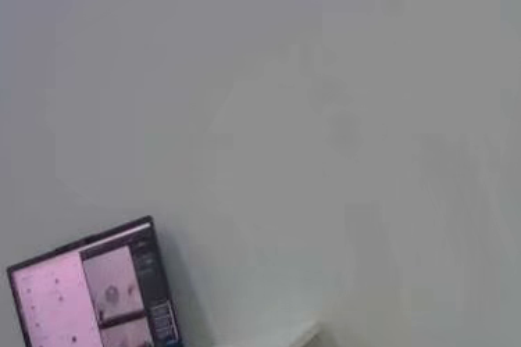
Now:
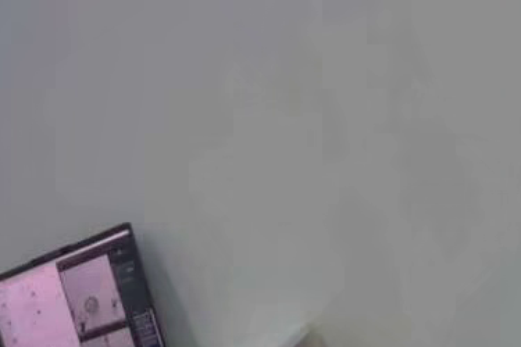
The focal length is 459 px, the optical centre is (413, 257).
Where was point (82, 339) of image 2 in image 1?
[101, 327]
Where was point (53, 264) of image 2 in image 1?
[76, 253]
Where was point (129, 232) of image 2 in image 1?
[150, 225]
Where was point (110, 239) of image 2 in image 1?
[131, 231]
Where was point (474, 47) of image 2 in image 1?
[493, 58]
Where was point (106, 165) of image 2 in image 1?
[131, 159]
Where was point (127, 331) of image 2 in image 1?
[144, 320]
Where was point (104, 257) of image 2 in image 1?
[126, 248]
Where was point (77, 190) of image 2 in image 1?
[102, 183]
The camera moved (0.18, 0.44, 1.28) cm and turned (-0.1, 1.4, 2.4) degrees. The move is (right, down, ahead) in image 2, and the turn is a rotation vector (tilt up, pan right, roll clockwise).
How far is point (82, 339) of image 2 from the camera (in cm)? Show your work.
Same point in image 1: (101, 327)
Lens distortion: small
Without the rotation = (101, 327) rotated by (0.1, -1.4, -2.4) degrees = (88, 341)
Parallax in x = 88 - 82 = 6 px, too small to triangulate
Depth by eye ≈ 79.4 cm
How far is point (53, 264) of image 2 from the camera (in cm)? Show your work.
Same point in image 1: (76, 253)
Lens distortion: too large to triangulate
Depth by eye ≈ 79.8 cm
